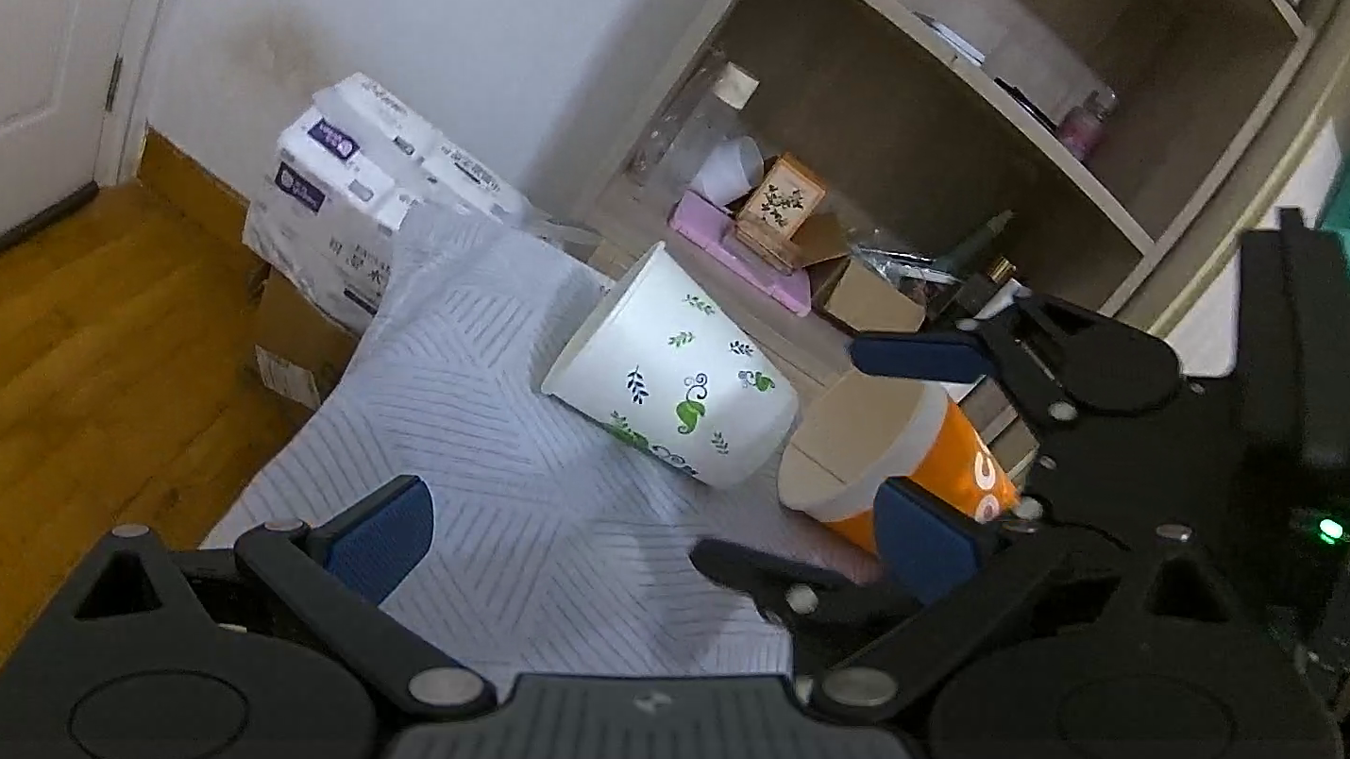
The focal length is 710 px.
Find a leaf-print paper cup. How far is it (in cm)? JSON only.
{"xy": [657, 363], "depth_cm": 23.9}
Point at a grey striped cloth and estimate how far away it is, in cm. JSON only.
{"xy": [557, 564], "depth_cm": 21.2}
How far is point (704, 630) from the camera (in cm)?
22.1
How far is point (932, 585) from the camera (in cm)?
11.6
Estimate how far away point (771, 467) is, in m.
0.320
